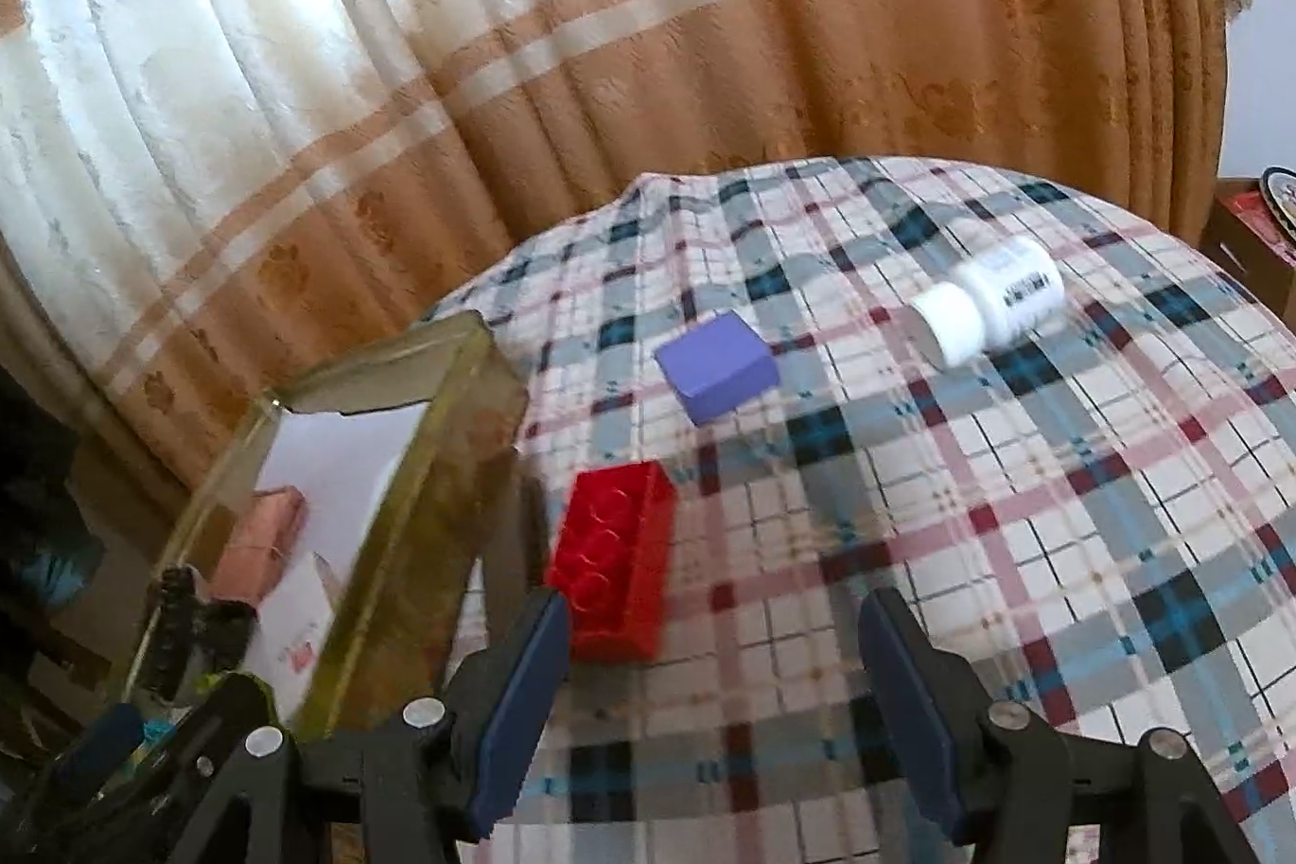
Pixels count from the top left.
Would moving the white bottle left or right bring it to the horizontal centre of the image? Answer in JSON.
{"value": "left"}
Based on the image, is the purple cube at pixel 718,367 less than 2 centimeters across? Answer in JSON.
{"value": false}
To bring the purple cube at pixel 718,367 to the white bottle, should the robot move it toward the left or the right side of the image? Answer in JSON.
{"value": "right"}
